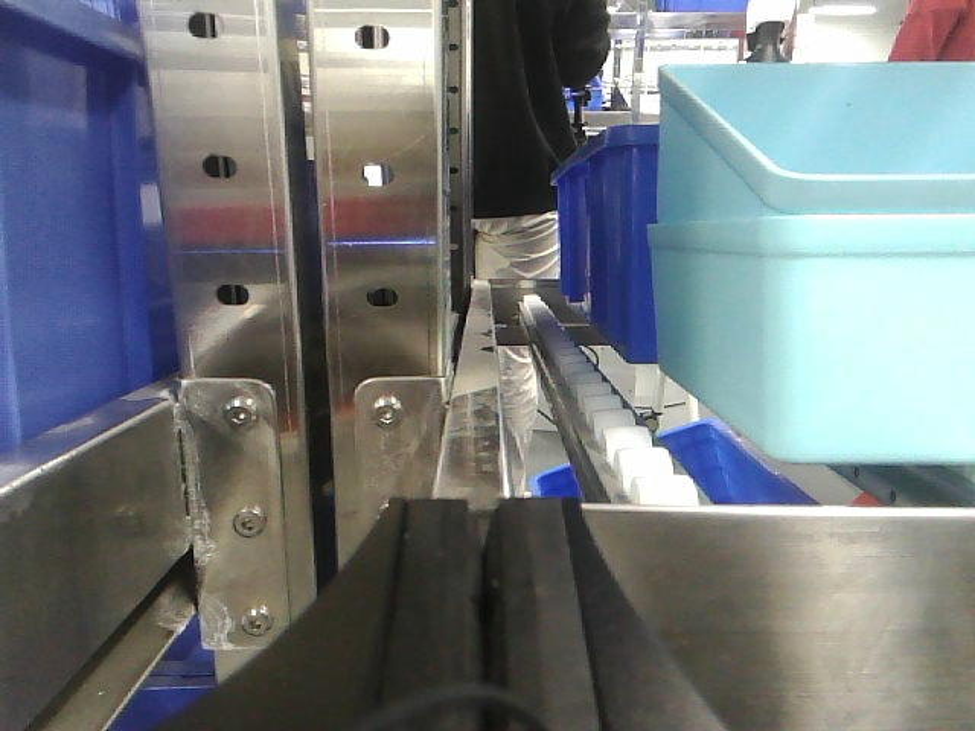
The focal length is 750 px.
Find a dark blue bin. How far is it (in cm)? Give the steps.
Position in the image: (607, 212)
Edge pixels: (603, 333), (606, 129)
Span in pixels = √((606 - 603)² + (333 - 129)²) = 204 px
True span ≈ 15.2 cm
Distance = focal length · true span / span in pixels = 750 · 15.2 / 204 = 55.9 cm
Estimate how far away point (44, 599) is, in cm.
23.0
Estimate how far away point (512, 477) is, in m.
0.27
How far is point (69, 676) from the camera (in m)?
0.25
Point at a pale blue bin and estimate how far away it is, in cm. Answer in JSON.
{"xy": [814, 236], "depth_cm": 27.2}
